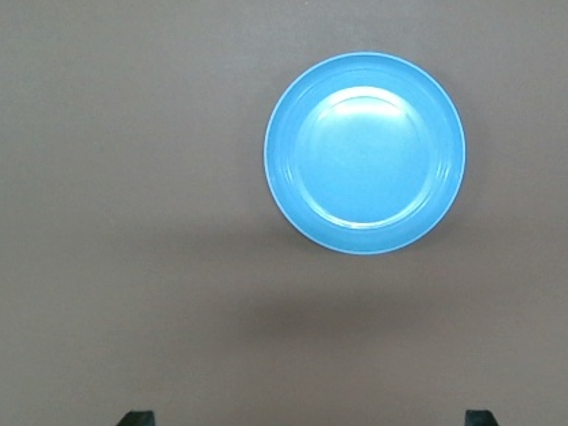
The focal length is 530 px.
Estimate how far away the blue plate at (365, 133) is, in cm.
52.5
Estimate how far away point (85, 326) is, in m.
0.564
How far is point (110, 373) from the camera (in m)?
0.574
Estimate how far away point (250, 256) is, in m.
0.556
